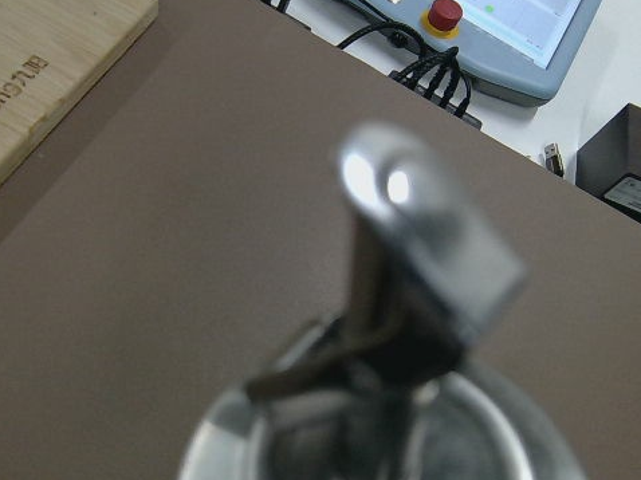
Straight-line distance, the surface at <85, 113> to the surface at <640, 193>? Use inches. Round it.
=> 17
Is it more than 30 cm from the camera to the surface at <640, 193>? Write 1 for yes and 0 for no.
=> 1
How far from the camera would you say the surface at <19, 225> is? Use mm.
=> 303
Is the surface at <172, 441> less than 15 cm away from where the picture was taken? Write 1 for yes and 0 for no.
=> 0
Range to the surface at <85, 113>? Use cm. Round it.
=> 35
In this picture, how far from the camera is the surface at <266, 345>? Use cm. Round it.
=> 31
